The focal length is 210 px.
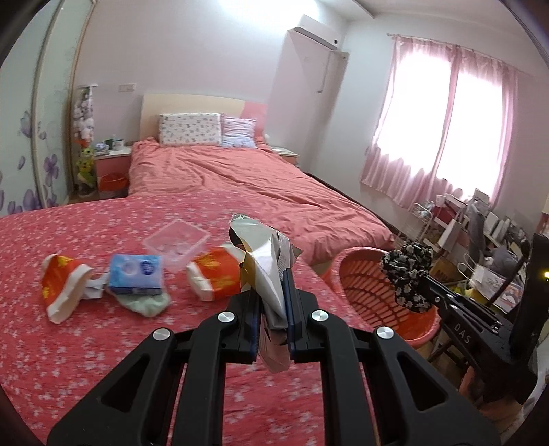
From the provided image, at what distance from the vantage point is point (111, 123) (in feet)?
5.062

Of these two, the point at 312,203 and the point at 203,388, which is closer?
the point at 203,388

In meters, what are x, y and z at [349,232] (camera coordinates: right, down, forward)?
(0.393, 0.045, 1.060)

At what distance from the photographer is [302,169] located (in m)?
3.318

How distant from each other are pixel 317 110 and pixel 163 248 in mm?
3238

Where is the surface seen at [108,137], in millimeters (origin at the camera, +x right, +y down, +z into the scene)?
(-1758, -915, 1598)

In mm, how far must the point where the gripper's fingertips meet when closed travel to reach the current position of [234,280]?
139

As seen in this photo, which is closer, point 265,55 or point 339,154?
point 265,55

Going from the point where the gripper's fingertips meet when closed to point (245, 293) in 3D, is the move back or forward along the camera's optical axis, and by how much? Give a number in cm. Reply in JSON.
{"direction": "back", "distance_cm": 3.9}

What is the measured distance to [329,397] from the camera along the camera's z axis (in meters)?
0.041

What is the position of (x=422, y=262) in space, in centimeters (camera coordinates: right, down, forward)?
(16.9, 4.4, 19.5)

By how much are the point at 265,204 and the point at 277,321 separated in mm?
1061

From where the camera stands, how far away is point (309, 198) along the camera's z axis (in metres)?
1.355

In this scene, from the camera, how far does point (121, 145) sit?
1618 millimetres

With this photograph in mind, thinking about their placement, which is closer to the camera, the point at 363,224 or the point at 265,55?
the point at 363,224

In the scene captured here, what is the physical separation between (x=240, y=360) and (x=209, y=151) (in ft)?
6.696

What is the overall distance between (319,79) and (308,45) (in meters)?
0.577

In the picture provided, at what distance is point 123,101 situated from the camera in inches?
58.58

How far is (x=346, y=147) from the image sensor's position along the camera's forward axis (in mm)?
2748

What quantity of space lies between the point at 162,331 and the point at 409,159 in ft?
8.628

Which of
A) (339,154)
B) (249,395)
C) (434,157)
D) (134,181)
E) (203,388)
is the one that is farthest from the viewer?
(339,154)

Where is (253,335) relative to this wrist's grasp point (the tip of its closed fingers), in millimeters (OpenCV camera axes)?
(-7, 5, -62)

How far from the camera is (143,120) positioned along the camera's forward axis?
1.676 m

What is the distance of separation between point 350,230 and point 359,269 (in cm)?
61.6

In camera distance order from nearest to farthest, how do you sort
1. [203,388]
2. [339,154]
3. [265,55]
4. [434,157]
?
[203,388], [434,157], [265,55], [339,154]

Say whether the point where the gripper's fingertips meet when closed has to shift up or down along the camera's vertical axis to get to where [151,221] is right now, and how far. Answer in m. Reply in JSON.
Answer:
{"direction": "up", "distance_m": 0.039}

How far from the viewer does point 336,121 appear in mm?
2813
